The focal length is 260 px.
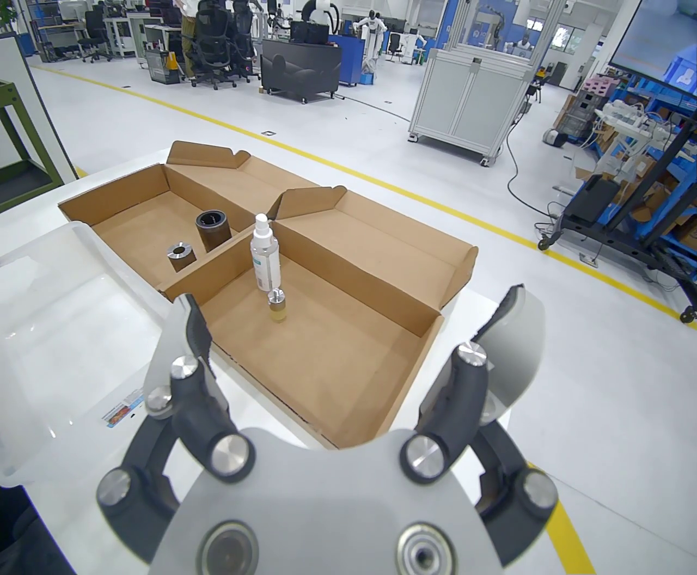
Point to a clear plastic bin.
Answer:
[31,337]

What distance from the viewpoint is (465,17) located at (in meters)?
2.172

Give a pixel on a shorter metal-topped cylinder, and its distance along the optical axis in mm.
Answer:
(182, 256), 412 mm

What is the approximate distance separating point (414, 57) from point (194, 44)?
591.7 cm

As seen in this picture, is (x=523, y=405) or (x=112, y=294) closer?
(x=112, y=294)

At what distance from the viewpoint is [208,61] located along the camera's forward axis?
11.689 feet

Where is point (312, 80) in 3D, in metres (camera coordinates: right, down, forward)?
(-0.371, -2.648, 3.403)

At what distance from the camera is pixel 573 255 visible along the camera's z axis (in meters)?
1.769

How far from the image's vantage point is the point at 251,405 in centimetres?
31.9

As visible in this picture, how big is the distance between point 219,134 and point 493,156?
2.765 m

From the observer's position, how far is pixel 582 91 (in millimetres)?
3450

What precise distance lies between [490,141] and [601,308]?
193.0 centimetres

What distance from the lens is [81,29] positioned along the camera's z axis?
12.886 feet

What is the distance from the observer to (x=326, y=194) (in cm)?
57.8

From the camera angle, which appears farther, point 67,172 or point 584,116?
point 584,116

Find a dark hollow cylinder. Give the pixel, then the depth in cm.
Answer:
(212, 230), 43.6 cm

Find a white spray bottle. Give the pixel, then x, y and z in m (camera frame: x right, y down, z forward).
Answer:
(266, 256), at (-0.109, -0.030, 0.380)

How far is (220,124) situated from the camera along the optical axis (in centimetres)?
263.5

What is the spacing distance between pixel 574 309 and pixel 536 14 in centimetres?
297.4

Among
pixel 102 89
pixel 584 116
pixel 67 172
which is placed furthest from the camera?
pixel 584 116

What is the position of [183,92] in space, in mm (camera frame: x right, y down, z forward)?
(-2078, -2459, 3314)
